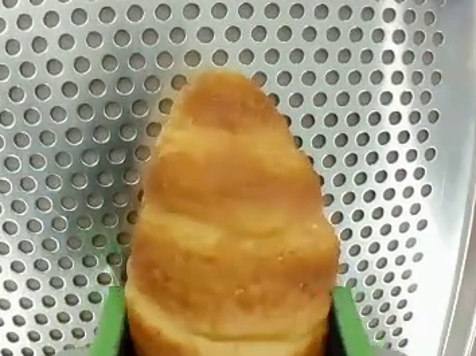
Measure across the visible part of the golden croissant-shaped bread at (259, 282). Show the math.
Physical size ≈ 5.1 cm
Endpoints: (131, 261), (329, 294)
Apparent size = sqrt((329 - 131)^2 + (294 - 261)^2) = 201 px
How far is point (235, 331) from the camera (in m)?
0.11
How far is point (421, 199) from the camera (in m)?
0.17
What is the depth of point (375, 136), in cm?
16.0
